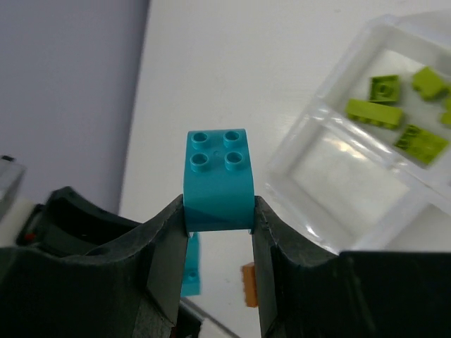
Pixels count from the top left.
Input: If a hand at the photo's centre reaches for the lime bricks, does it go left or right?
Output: right
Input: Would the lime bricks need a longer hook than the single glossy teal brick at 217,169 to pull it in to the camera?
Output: yes
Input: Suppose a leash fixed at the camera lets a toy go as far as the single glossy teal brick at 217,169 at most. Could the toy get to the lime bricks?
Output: no
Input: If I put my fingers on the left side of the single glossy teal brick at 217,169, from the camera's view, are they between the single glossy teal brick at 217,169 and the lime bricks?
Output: no
